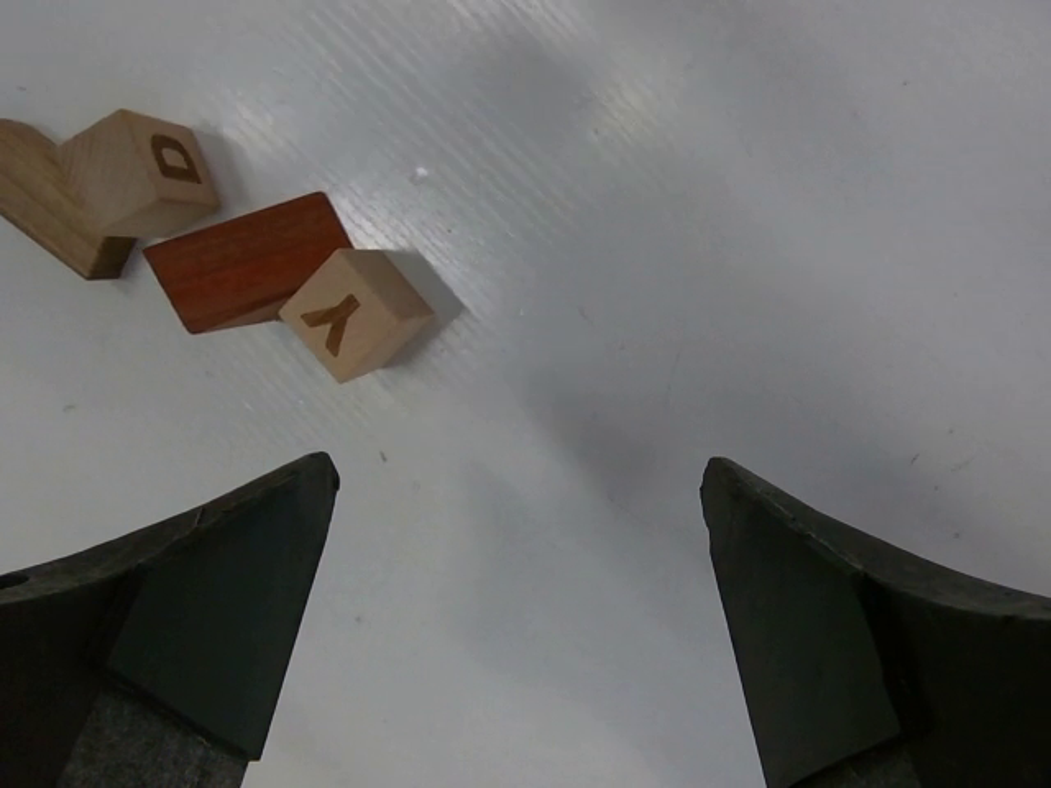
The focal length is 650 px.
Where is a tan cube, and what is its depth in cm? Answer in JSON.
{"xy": [355, 312], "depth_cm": 19.5}
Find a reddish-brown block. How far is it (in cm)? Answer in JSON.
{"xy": [227, 274], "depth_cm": 20.1}
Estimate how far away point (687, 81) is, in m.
0.190
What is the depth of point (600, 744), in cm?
24.0
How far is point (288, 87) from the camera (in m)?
0.215
